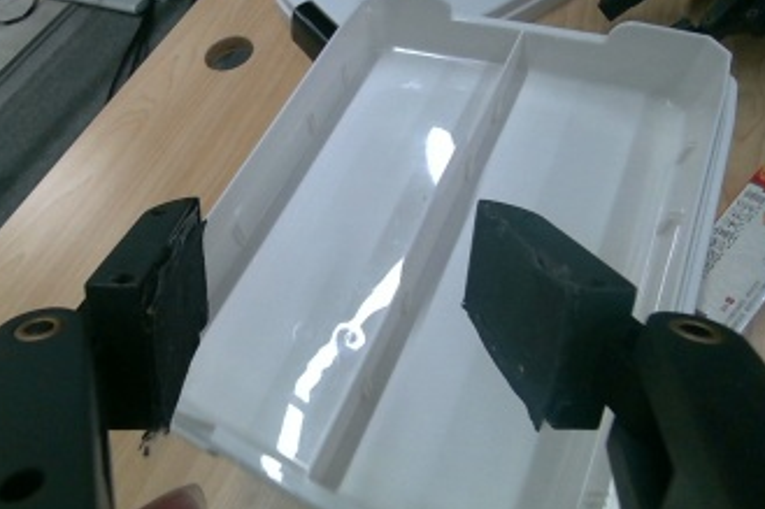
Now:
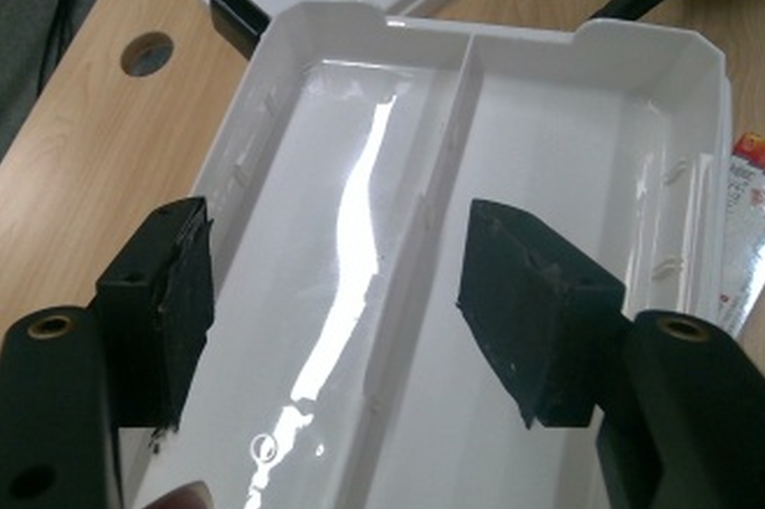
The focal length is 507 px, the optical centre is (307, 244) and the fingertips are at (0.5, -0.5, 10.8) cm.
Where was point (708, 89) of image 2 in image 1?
[714, 87]
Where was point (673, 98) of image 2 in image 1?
[688, 97]
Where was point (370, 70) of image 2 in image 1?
[431, 60]
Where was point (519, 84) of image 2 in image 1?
[558, 80]
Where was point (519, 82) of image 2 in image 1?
[558, 78]
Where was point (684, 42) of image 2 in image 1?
[700, 46]
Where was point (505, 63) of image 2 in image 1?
[548, 60]
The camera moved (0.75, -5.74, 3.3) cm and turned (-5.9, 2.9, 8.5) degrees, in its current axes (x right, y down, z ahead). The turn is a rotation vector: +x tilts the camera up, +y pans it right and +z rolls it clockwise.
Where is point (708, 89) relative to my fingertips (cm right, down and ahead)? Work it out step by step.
Match in image 1: (714, 87)
Lens distortion: small
Corrected for the turn = (714, 87) rotated by (5.9, -2.9, -8.5) degrees = (659, -23)
Disparity in y = -23 - 89 = -112 px
Pixels from centre = -23 - 244 = -267 px
Depth = (focal length × move down - pixels from centre × move ahead) / disparity = (507 × (-5.74) - (-267) × 3.3) / (-112) = (-2910.18 - (-881.1)) / (-112) = -2029.08 / (-112) = 18.1 cm
Right of the camera ≈ 14.5 cm
Down from the camera ≈ -5.6 cm
From the fingertips = (right, down, depth) - fingertips = (14.5, -5.6, 18.1) - (0.5, -0.5, 10.8) = (14.0, -5.1, 7.3) cm
Would closing now pinch that exact spot? no
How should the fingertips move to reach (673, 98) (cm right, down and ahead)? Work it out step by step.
Match in image 1: (688, 97)
Lens distortion: small
Corrected for the turn = (688, 97) rotated by (5.9, -2.9, -8.5) degrees = (634, -9)
Disparity in y = -9 - 98 = -107 px
Pixels from centre = -9 - 244 = -253 px
Depth = (focal length × move down - pixels from centre × move ahead) / disparity = (507 × (-5.74) - (-253) × 3.3) / (-107) = (-2910.18 - (-834.9)) / (-107) = -2075.28 / (-107) = 19.4 cm
Right of the camera ≈ 14.2 cm
Down from the camera ≈ -5.7 cm
From the fingertips = (right, down, depth) - fingertips = (14.2, -5.7, 19.4) - (0.5, -0.5, 10.8) = (13.7, -5.2, 8.6) cm
Would closing now pinch that exact spot? no
